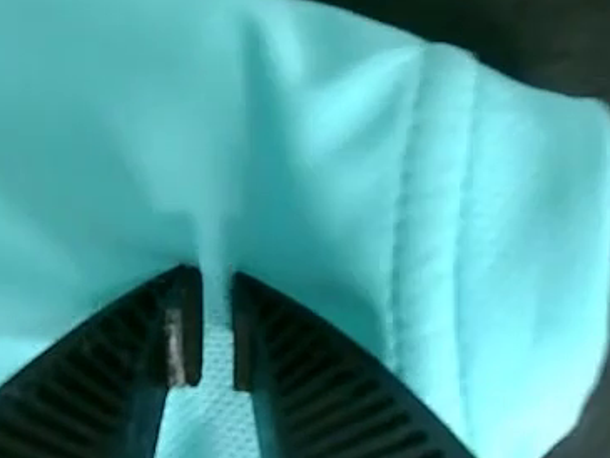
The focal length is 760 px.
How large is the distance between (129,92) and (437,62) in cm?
5.0

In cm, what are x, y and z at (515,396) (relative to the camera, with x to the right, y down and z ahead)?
(3.4, 2.7, 13.3)

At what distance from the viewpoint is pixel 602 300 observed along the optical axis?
0.432 feet

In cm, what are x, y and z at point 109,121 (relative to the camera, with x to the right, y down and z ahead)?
(-3.2, -1.8, 12.3)

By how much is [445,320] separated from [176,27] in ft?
0.210

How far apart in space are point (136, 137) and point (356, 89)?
3.7 centimetres

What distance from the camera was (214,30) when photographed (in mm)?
119

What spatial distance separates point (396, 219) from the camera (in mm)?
124

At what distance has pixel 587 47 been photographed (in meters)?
0.132

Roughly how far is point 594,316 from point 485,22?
0.051 metres

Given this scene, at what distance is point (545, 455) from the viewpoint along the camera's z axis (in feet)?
0.487

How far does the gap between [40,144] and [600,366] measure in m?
0.102

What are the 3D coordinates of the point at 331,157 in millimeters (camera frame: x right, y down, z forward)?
(4, -11, 123)

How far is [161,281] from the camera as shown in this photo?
0.403 ft

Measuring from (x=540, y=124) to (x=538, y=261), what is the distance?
0.073ft

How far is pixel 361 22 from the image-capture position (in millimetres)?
121

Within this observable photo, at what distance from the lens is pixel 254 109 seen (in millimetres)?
122

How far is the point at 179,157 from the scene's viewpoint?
12.5 cm
